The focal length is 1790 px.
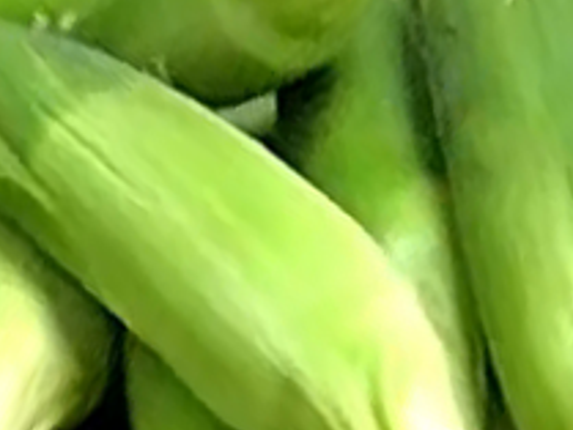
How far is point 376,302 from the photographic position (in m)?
0.418

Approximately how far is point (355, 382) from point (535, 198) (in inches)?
3.55

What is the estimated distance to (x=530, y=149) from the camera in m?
0.470

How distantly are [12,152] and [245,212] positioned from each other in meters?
0.081

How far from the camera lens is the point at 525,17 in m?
0.488

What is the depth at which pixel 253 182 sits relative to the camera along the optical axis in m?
0.435

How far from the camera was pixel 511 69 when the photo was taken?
47.8cm

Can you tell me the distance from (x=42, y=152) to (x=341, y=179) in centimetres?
10.1

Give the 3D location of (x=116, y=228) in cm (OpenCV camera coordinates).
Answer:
(-4.2, 0.3, 44.2)

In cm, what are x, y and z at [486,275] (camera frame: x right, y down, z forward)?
(5.2, 1.6, 47.2)

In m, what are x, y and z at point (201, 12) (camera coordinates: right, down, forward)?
(-0.025, -0.059, 0.523)

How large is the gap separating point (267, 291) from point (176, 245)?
1.18 inches

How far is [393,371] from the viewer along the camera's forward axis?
411mm

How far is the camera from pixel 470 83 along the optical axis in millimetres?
485

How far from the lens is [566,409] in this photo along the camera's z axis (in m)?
0.442

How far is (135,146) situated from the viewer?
1.471ft

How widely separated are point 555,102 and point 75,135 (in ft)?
0.411
